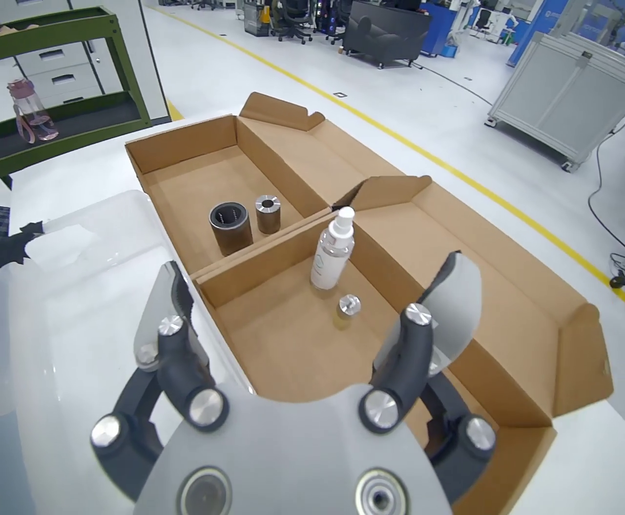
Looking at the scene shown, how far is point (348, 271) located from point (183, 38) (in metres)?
4.632

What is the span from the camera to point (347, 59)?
3.287m

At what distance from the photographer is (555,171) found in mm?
1989

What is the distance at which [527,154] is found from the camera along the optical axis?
2.089 meters

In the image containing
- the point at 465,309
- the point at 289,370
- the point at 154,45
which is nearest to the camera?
the point at 465,309

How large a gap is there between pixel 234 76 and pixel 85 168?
2585mm

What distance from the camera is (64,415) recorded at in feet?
0.741

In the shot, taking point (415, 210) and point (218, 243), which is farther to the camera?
point (415, 210)

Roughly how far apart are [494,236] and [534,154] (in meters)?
2.747

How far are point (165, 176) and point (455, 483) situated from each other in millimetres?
543

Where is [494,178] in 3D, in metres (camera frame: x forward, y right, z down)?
(1.719, 1.468, -0.544)

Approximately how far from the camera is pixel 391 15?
2.760m

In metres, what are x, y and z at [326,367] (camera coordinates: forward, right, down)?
(0.278, 0.026, 0.144)

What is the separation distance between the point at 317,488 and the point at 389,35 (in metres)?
4.155

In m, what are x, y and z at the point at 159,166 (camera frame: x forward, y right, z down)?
(0.456, -0.289, -0.163)

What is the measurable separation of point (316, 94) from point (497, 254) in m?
2.473

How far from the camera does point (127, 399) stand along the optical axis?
72mm

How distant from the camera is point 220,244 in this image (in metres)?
0.332

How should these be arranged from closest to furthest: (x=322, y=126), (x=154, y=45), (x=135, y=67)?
(x=322, y=126), (x=135, y=67), (x=154, y=45)

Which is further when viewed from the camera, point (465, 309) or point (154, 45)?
point (154, 45)

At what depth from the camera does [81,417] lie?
0.227 meters

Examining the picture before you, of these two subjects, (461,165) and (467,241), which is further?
(461,165)

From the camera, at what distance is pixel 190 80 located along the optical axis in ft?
7.361
